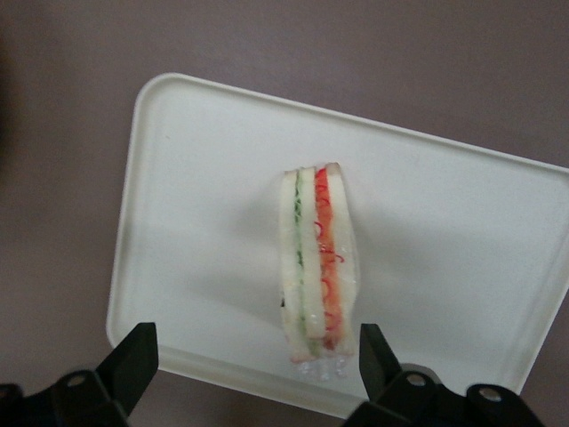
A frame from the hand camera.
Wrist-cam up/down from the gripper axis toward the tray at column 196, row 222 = Up
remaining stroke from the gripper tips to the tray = 14.8 centimeters
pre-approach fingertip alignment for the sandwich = Right: 3.2 centimeters, up: 1.4 centimeters
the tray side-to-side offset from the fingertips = Left: 6.8 centimeters
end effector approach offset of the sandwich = 7.1 centimeters
